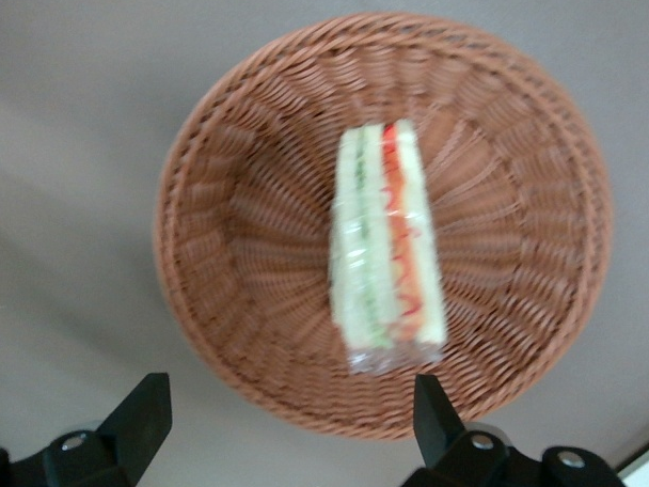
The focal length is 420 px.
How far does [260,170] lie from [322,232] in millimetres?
64

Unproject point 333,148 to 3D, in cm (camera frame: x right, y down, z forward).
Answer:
(0.6, -6.6, 28.8)

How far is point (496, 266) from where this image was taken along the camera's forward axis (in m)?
0.307

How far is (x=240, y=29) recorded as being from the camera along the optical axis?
11.01 inches

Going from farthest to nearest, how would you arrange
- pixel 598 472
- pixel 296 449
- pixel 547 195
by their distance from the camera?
pixel 296 449
pixel 547 195
pixel 598 472

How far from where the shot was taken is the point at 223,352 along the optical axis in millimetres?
308

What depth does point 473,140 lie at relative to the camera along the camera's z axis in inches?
10.97

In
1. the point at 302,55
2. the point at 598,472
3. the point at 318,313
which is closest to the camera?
the point at 598,472

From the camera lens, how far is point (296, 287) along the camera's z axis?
1.066 ft

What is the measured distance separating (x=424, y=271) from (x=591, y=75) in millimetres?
183

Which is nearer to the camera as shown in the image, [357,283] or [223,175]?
[357,283]

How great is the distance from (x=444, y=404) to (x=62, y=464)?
0.333 ft

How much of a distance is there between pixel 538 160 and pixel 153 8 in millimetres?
274

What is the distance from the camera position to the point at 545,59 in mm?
269

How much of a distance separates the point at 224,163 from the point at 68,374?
27.6 cm

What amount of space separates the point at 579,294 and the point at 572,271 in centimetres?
1.5

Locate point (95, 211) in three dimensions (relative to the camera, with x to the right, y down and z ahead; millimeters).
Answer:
(-186, -25, 335)

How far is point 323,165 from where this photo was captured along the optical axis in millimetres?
293

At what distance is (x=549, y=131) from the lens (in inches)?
9.49

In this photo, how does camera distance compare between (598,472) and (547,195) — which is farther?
(547,195)

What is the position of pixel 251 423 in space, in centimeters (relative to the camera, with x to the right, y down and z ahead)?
(-7.0, 17.3, 39.6)

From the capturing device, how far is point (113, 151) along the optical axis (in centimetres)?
31.7

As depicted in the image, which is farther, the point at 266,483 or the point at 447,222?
the point at 266,483
